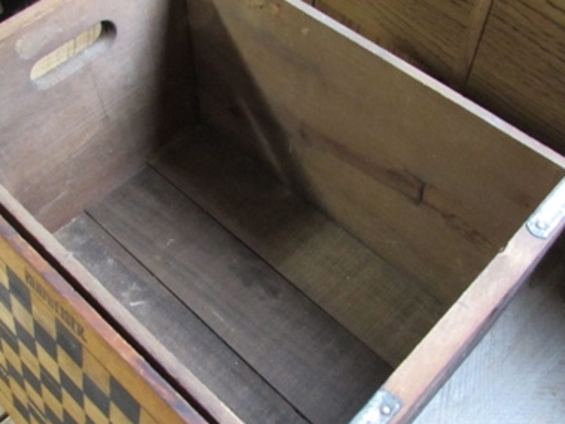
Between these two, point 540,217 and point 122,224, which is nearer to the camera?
point 540,217

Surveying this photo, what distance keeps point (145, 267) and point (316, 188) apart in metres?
0.22

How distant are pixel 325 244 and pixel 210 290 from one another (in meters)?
0.15

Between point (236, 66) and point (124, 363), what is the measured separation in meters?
0.46

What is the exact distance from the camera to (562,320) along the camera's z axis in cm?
78

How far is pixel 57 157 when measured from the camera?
2.77 ft

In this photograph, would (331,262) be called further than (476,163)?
Yes

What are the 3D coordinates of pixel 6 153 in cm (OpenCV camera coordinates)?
(-29, -6, 79)

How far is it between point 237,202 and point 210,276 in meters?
0.11

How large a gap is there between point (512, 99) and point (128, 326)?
45 centimetres

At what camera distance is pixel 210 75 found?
0.92 metres

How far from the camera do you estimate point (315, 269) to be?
0.85 meters

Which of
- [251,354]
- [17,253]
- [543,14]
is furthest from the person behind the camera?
[251,354]

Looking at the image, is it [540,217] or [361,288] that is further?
[361,288]

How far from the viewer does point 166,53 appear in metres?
0.89

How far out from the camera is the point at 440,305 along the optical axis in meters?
0.83

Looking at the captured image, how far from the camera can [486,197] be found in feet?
2.28

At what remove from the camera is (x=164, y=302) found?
83 cm

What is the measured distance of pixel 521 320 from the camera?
787 mm

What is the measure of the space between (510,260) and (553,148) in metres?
0.23

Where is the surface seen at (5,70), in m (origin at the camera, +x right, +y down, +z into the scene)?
(-0.27, -0.14, 0.73)

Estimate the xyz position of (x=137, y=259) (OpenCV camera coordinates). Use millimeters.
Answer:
(-168, 54, 859)

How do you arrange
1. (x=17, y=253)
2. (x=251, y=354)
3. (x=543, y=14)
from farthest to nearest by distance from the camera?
(x=251, y=354) → (x=543, y=14) → (x=17, y=253)
